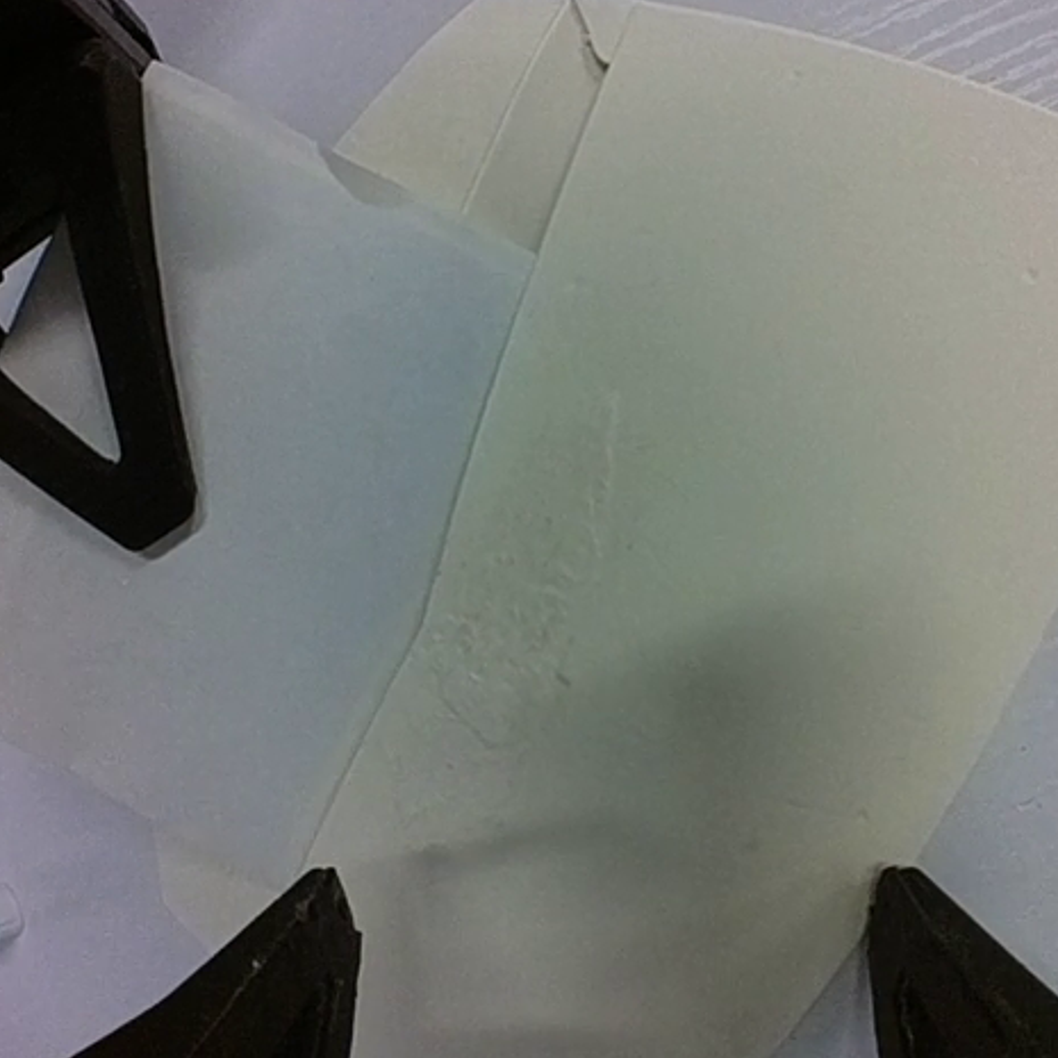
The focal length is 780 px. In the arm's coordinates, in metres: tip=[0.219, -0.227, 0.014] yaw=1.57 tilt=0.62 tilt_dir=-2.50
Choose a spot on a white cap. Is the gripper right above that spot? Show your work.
White cap: pixel (1, 899)
Going straight down, the gripper lands at: (660, 876)
Gap right in the image ≈ -0.250 m
Gap up in the image ≈ -0.081 m
Image right, in the arm's axes = (cos(yaw), sin(yaw)) = (cos(1.57), sin(1.57)) = (0.001, 1.000)
Image up, in the arm's axes = (-sin(yaw), cos(yaw)) = (-1.000, 0.001)
Move = gap right · image right + gap up · image up = -0.250 · (0.001, 1.000) + (-0.081) · (-1.000, 0.001) = (0.081, -0.250) m
Goal = tip + move = (0.219, -0.227) + (0.081, -0.250) = (0.300, -0.477) m
Distance to move = √(0.081² + (-0.250)²) = 0.263 m
Lined up (within 0.02 m)? 0.263 ≥ 0.02, so no
